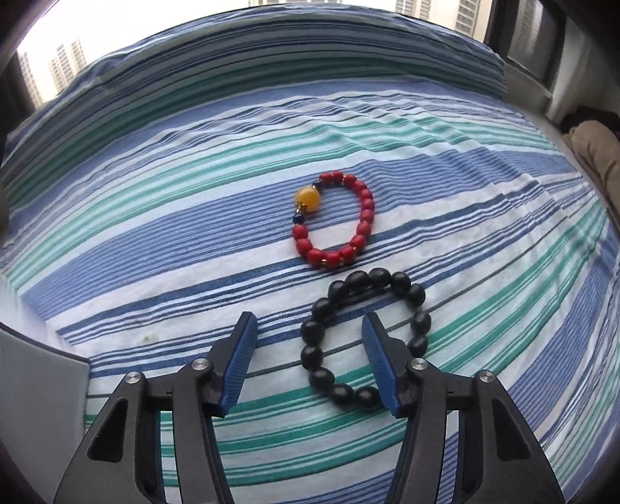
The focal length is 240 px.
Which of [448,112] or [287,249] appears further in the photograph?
[448,112]

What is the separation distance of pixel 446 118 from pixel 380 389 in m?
0.33

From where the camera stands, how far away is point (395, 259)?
141 millimetres

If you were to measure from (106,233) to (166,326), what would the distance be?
0.12 m

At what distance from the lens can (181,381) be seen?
64 millimetres

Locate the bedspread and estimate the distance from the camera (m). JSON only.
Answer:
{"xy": [155, 217], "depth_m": 0.159}

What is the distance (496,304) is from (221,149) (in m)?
0.26

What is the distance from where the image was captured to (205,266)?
0.14 meters

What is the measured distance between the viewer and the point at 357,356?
0.374 ft

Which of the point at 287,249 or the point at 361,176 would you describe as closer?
the point at 287,249

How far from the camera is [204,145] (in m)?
0.20

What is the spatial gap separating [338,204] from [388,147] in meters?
0.09

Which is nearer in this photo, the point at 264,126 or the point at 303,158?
the point at 303,158

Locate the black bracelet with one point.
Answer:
(312,332)

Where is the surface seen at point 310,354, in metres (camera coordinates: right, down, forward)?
(0.001, 0.047, 0.109)

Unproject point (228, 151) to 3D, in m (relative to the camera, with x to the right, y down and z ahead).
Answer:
(-0.074, -0.097, 0.196)

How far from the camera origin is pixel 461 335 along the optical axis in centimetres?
11.5

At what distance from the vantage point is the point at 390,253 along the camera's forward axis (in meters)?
0.14

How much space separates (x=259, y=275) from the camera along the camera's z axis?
136 millimetres
